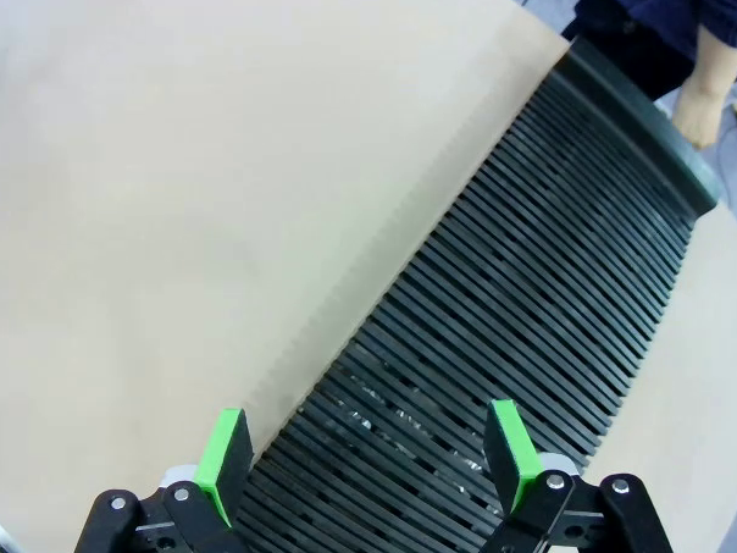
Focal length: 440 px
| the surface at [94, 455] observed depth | 221 mm. |
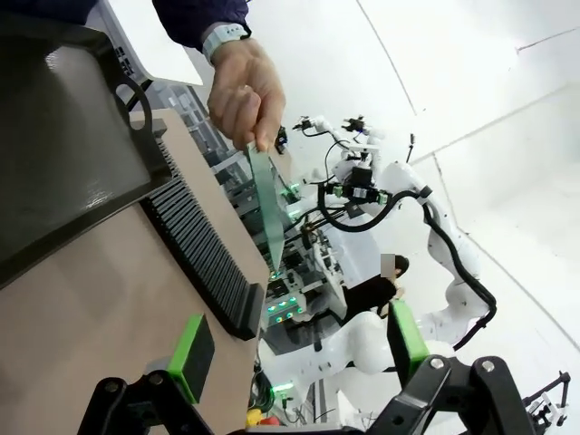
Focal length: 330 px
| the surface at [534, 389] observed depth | 2062 mm. |
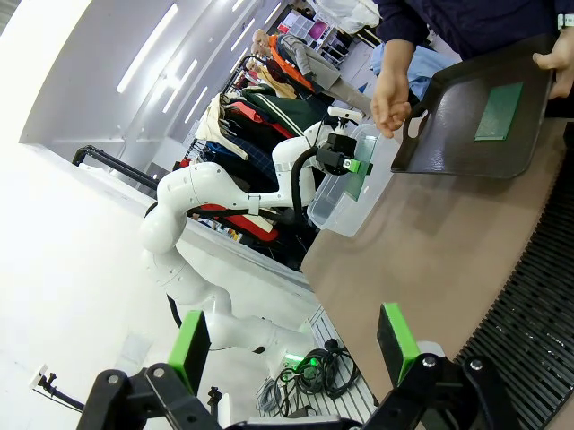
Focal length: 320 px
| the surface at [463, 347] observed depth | 415 mm. |
